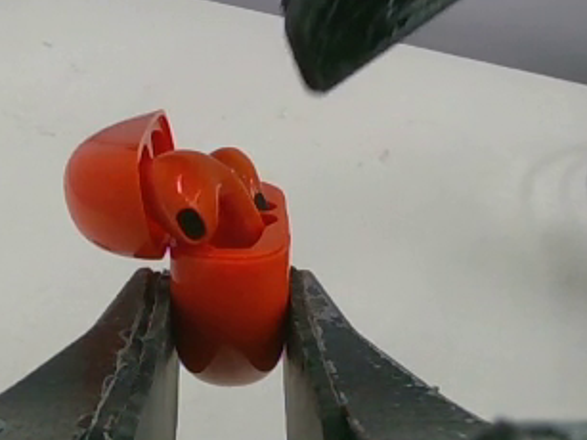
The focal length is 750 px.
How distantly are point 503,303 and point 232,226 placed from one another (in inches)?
15.23

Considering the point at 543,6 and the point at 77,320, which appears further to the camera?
the point at 543,6

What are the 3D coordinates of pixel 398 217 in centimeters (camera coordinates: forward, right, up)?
(53.3, 7.2, 0.2)

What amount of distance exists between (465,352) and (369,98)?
0.927 ft

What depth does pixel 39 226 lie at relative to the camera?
0.485 metres

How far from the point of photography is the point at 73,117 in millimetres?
587

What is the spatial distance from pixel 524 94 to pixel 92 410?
0.665 meters

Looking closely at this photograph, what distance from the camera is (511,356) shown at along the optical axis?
1.460ft

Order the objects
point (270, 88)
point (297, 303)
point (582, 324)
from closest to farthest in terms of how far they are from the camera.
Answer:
point (297, 303) < point (582, 324) < point (270, 88)

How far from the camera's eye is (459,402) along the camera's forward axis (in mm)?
415

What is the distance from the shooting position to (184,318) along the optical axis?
12.5cm

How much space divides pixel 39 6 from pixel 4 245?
366 millimetres

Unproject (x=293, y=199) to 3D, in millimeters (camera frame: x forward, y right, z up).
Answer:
(535, -1, 15)

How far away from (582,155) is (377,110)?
16.7 centimetres

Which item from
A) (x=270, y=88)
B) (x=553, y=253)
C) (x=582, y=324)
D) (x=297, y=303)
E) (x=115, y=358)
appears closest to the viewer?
(x=115, y=358)

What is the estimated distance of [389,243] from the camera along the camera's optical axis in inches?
20.05

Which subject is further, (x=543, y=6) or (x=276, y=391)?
(x=543, y=6)

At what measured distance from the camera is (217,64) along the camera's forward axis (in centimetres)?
67.7

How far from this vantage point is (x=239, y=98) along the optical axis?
63.6cm

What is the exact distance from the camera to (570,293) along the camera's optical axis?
49.1cm

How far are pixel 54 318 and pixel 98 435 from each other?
0.378m

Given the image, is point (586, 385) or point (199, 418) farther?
point (586, 385)

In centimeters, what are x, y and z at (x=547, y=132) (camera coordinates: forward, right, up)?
(64.0, 21.0, 7.3)
